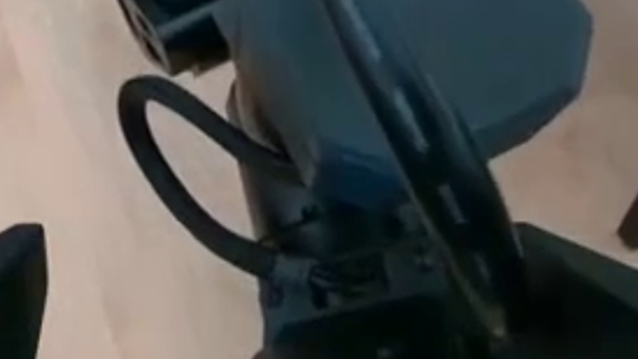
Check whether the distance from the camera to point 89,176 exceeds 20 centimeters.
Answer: yes
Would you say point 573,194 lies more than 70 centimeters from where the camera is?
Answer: no
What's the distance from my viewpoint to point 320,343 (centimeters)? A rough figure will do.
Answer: Looking through the camera, point 320,343 is about 16 centimeters away.
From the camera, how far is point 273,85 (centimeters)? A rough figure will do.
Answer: The distance between the lens and point 273,85 is 14 centimeters.
